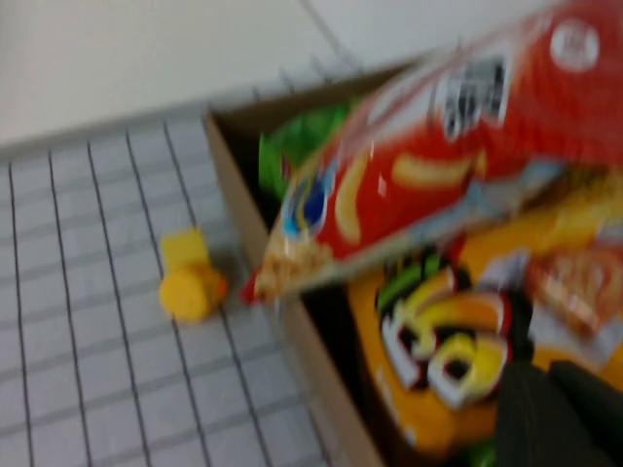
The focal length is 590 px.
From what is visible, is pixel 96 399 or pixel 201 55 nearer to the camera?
pixel 96 399

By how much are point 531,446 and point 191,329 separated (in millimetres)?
411

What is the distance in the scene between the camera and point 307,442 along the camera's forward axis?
1.388 ft

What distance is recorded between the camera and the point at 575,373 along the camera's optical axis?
10.8cm

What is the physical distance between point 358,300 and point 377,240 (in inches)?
2.13

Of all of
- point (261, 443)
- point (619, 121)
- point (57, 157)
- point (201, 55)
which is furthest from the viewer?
point (201, 55)

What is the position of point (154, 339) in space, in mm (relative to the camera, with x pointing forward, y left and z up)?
(477, 125, -74)

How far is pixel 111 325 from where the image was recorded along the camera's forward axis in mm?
487

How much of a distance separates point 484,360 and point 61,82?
0.612 metres

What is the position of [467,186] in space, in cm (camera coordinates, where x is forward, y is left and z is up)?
(25.3, -6.8, 2.6)

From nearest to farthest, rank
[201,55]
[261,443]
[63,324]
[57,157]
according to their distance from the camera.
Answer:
[261,443], [63,324], [57,157], [201,55]

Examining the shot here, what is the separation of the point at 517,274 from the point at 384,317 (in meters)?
0.069

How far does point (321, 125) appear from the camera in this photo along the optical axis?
423 millimetres

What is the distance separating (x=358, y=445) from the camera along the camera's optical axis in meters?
0.283

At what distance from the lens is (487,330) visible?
0.865ft

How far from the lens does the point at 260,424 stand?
0.432 meters

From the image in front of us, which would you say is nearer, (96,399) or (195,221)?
(96,399)

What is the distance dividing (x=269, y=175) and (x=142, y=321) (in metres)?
0.177

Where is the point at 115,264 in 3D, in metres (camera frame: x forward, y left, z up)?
(0.523, 0.171, -0.015)

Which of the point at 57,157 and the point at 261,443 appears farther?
the point at 57,157

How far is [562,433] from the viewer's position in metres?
0.088

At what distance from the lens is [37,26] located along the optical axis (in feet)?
2.524

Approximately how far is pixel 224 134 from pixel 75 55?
1.273 ft
